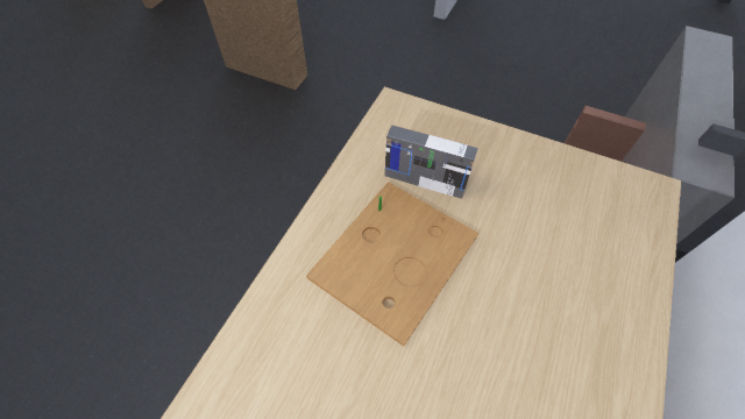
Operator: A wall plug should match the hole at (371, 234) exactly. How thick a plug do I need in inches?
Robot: 1.1
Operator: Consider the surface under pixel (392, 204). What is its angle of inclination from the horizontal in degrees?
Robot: 0
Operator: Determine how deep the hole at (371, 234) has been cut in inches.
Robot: 0.3
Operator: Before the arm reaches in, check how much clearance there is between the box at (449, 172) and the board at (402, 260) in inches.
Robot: 0.6
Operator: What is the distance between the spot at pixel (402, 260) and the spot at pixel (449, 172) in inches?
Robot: 6.2
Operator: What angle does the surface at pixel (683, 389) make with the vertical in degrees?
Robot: 0
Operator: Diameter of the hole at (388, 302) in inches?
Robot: 0.7
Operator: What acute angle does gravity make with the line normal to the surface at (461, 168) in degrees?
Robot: 90
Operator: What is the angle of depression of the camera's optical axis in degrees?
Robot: 56
